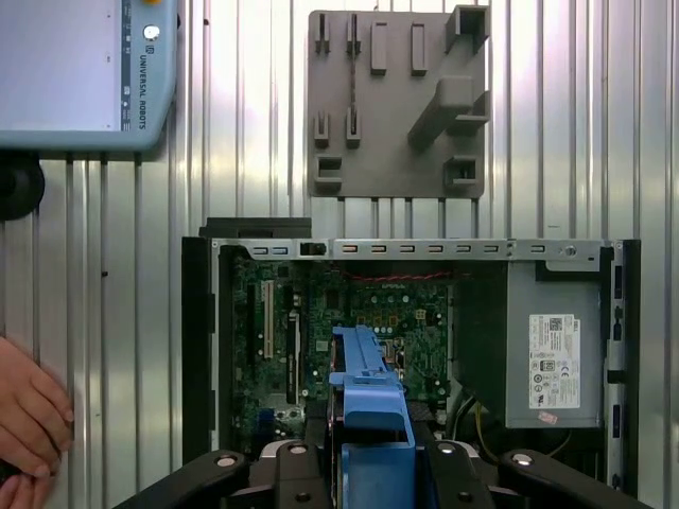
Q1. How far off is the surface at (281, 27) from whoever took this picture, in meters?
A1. I'd estimate 0.496 meters.

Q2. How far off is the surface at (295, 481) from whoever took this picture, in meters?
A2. I'd estimate 0.097 meters.

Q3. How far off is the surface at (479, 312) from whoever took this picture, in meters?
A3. I'd estimate 0.413 meters.

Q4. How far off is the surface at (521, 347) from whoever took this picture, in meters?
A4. I'd estimate 0.344 meters.

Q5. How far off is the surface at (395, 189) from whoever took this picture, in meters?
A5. I'd estimate 0.493 meters.

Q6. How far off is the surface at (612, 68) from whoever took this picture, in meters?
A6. I'd estimate 0.502 meters.

